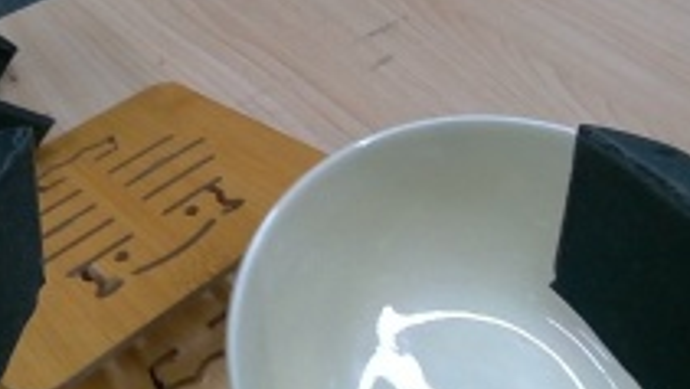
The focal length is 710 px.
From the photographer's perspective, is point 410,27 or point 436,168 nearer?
point 436,168

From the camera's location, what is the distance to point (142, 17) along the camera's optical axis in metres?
0.390

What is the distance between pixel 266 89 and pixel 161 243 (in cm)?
13.3

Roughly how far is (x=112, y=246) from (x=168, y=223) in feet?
0.072

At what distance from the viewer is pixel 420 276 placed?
223 mm

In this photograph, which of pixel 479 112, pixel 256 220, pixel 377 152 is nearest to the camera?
pixel 377 152

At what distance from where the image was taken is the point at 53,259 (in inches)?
9.93

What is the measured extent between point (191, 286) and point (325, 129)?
0.135 metres

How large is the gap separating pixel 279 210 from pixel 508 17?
27.9 cm

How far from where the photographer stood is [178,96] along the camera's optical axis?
13.21 inches

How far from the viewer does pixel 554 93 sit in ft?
1.231

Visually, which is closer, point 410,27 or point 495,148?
point 495,148

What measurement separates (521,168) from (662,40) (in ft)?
0.823

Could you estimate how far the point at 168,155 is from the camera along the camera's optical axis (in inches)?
11.70

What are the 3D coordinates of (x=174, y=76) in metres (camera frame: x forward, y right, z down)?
(0.362, -0.089, -0.062)

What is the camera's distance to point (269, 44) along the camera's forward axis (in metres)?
0.383

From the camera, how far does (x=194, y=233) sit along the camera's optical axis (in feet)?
0.832

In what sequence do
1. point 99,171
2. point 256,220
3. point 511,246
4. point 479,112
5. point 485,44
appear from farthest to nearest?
1. point 485,44
2. point 479,112
3. point 99,171
4. point 256,220
5. point 511,246

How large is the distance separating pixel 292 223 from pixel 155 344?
11.1cm

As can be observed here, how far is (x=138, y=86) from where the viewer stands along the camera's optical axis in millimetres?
355

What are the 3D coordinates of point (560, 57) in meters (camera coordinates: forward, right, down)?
(0.393, 0.113, -0.074)

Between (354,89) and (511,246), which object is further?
(354,89)

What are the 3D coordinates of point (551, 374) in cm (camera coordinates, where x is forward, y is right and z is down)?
(22.0, 5.7, 5.1)
